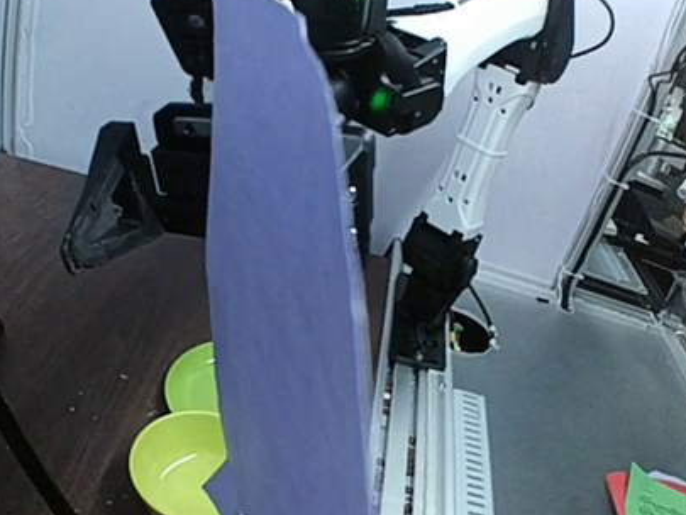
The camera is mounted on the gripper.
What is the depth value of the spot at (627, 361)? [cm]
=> It's roughly 78.4 cm from the lens.
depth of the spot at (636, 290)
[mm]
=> About 1024 mm from the camera.
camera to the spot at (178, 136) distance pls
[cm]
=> Depth: 28.1 cm.
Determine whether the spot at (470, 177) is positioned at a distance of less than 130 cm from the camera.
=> Yep.
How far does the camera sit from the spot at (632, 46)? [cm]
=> It's 72.1 cm away.
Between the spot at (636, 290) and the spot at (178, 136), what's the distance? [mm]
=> Straight line: 1002 mm.
